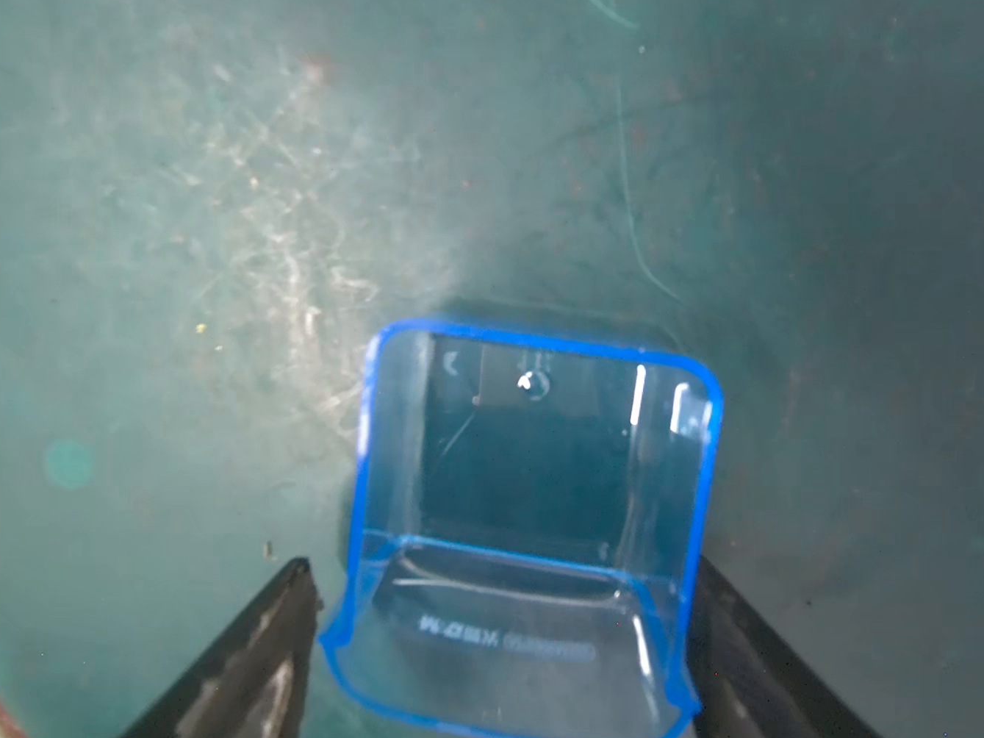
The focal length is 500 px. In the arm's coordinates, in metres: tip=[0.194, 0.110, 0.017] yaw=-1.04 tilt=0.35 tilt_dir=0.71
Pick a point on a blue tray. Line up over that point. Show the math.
Blue tray: pixel (529, 485)
Spot straight below the gripper: (491, 567)
Error right in the image ≈ 0.008 m
Error up in the image ≈ 0.016 m
Image right, in the arm's axes = (cos(yaw), sin(yaw)) = (cos(-1.04), sin(-1.04)) = (0.506, -0.862)
Image up, in the arm's axes = (-sin(yaw), cos(yaw)) = (0.862, 0.506)
Move = error right * image right + error up * image up = 0.008 * (0.506, -0.862) + 0.016 * (0.862, 0.506) = (0.018, 0.001) m
New position = tip + move = (0.194, 0.110) + (0.018, 0.001) = (0.212, 0.111) m
Length of the move = sqrt(0.018^2 + 0.001^2) = 0.018 m
Lined up before the move (within 0.02 m)? 0.018 < 0.02, so yes
